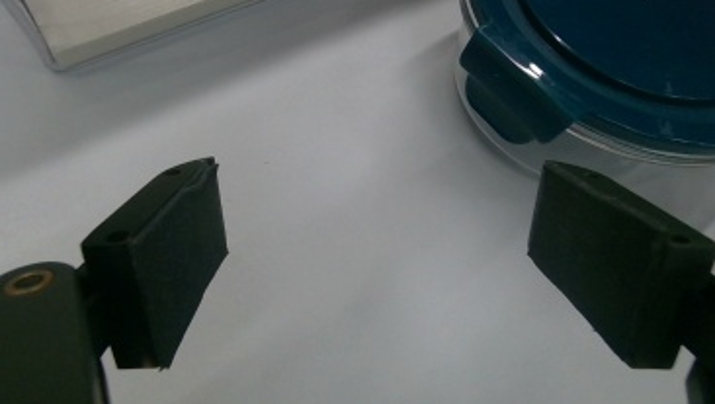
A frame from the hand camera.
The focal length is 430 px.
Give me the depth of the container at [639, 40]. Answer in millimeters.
164

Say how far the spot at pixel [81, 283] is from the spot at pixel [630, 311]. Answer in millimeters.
98

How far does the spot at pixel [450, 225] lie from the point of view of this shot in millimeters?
198

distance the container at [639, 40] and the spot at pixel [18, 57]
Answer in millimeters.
284

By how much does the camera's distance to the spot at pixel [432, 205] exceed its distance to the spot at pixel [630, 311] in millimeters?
122

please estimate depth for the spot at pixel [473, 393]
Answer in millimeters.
166

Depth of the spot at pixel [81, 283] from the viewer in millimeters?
70

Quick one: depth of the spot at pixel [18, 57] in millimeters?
208

